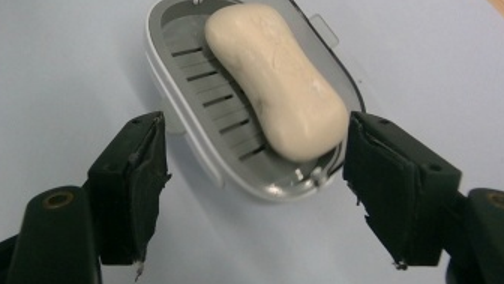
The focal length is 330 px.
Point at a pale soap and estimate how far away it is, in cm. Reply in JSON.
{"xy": [294, 98], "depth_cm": 15.6}
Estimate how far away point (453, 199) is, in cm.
6.9
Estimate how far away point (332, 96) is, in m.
0.16
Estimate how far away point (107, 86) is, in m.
0.21
